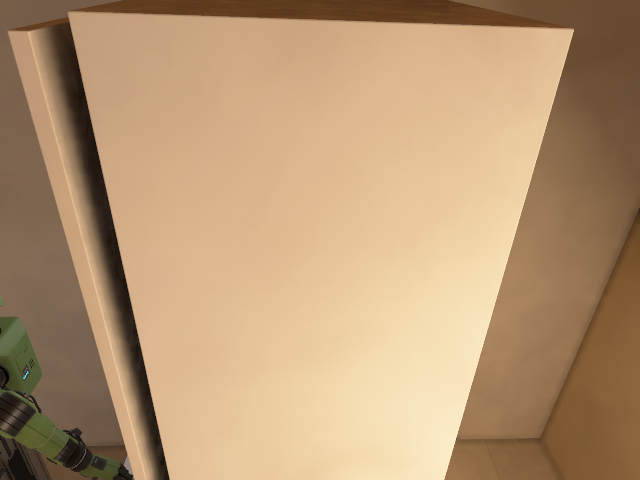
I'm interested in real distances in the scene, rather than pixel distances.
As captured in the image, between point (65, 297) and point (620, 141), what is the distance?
2.658 m

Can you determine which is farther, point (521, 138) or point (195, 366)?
point (195, 366)

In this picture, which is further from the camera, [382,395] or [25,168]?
[25,168]

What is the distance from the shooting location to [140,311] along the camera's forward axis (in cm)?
65.0

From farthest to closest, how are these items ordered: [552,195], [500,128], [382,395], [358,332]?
[552,195]
[382,395]
[358,332]
[500,128]

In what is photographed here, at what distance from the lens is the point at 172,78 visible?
493 mm

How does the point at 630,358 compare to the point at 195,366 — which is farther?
the point at 630,358

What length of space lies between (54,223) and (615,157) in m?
2.500

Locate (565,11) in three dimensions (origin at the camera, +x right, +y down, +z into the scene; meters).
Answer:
(0.912, -0.849, 1.713)

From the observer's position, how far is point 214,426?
2.563 ft

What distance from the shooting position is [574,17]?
5.659 ft

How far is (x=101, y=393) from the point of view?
262.1cm

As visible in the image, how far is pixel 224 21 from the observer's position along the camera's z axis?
467 mm

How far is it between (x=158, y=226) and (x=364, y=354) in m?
0.358

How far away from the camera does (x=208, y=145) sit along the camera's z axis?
53.2 centimetres

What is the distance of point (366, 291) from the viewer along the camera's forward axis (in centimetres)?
65.0

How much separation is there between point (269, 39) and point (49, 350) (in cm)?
252.7

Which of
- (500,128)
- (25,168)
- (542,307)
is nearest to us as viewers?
(500,128)

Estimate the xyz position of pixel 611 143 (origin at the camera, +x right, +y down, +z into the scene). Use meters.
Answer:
(1.256, -0.416, 1.988)

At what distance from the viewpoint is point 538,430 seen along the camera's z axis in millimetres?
2971

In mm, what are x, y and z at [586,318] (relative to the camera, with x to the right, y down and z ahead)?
(1443, 425, 2497)

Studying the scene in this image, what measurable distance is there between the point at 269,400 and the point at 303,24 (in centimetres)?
56.4

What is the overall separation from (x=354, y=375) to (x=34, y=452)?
1832mm
